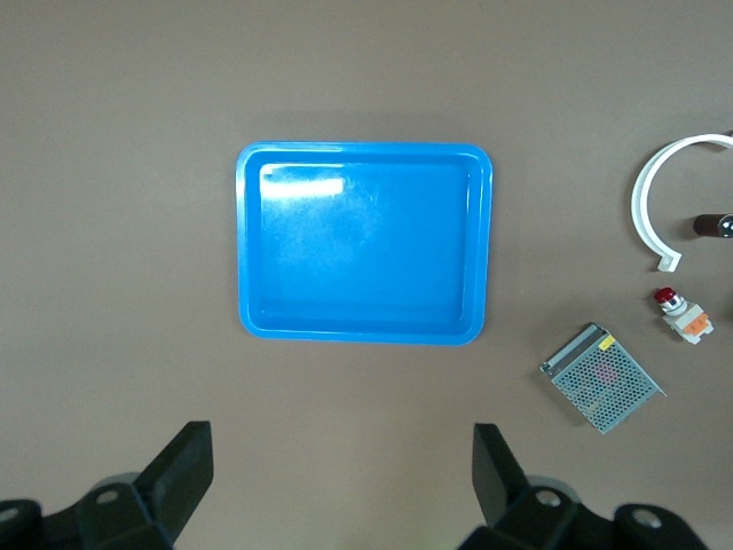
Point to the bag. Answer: I can't tell, because I don't see any bag.
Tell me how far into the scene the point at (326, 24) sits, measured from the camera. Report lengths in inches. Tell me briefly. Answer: The point at (326, 24) is at a depth of 22.6 in.
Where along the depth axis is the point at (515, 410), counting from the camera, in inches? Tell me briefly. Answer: The point at (515, 410) sits 25.3 in from the camera.
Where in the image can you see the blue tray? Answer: (364, 331)
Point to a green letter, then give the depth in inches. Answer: This image doesn't seem to have a green letter in it.
